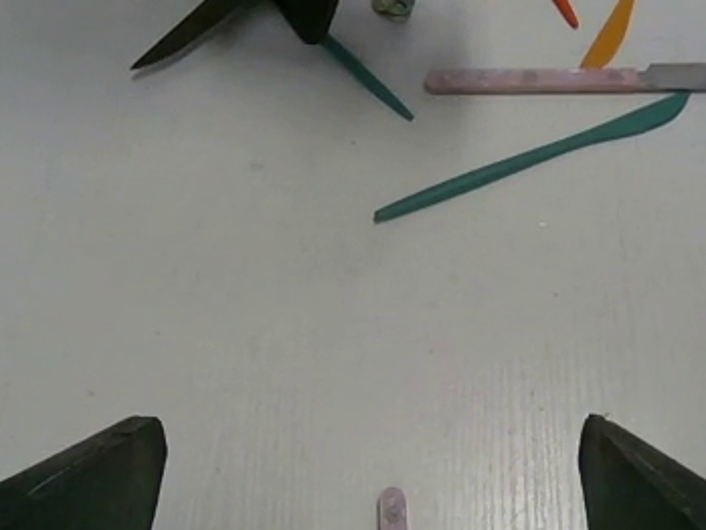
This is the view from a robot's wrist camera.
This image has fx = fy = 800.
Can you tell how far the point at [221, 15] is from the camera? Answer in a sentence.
The depth of the point at [221, 15] is 47.4 cm.
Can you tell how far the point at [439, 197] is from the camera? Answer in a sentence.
The depth of the point at [439, 197] is 41.0 cm.
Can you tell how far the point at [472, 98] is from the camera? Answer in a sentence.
The depth of the point at [472, 98] is 44.5 cm.
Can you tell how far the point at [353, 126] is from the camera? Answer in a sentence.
The depth of the point at [353, 126] is 44.0 cm.
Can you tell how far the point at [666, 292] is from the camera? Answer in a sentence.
The depth of the point at [666, 292] is 37.9 cm.
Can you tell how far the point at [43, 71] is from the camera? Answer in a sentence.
The depth of the point at [43, 71] is 47.4 cm.
